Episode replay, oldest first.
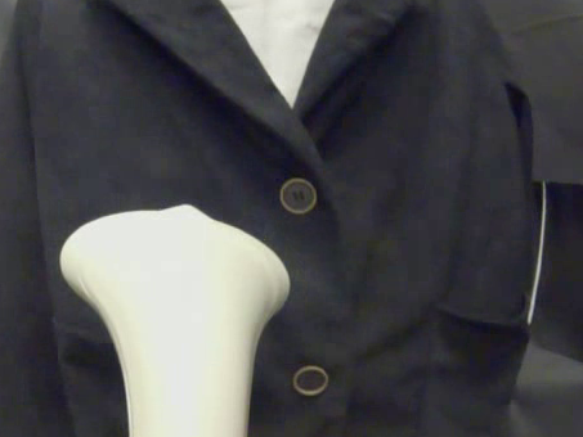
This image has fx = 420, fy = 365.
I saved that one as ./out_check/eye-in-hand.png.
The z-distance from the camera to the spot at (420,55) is 28.4 cm.
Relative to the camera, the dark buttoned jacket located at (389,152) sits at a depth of 27.7 cm.
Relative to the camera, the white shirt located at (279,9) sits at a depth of 27.6 cm.
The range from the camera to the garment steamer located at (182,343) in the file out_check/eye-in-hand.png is 11.6 cm.
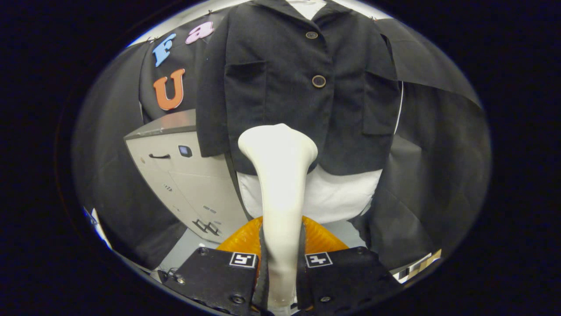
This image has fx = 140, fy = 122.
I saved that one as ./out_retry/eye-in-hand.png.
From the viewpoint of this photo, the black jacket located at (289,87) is 22.0 cm away.
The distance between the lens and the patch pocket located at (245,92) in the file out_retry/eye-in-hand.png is 22.7 cm.
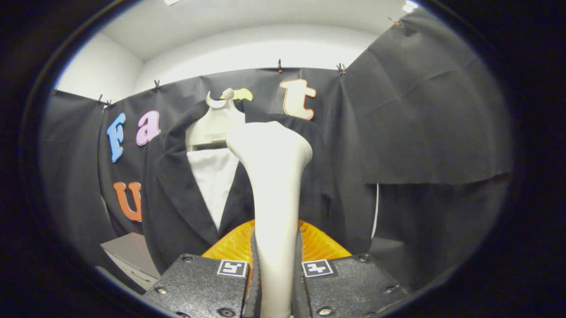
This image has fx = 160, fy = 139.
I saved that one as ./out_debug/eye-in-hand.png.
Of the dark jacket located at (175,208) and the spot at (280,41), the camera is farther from the spot at (280,41).
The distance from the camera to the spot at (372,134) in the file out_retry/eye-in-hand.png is 26.3 cm.
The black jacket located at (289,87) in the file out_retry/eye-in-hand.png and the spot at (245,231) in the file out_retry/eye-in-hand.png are 25.0 cm apart.
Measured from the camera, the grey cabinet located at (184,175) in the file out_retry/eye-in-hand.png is 37.7 cm away.
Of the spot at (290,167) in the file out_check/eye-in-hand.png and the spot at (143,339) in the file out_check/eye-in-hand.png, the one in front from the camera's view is the spot at (143,339) in the file out_check/eye-in-hand.png.
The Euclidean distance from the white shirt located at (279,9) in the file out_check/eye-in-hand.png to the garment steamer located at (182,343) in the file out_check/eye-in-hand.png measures 28.0 cm.
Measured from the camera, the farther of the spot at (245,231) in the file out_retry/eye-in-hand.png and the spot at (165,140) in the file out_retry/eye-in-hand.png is the spot at (165,140) in the file out_retry/eye-in-hand.png.
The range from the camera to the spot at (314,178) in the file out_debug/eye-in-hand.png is 27.5 cm.
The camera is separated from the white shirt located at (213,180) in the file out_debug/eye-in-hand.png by 25.8 cm.
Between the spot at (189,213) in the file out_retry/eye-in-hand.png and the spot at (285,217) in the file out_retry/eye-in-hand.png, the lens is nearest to the spot at (285,217) in the file out_retry/eye-in-hand.png.
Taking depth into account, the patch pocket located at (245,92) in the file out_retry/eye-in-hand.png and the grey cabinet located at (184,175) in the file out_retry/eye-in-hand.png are 36.1 cm apart.
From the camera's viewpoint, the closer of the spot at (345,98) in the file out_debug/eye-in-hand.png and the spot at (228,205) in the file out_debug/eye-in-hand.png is the spot at (228,205) in the file out_debug/eye-in-hand.png.
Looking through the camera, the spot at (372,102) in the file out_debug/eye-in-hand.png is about 62.6 cm away.
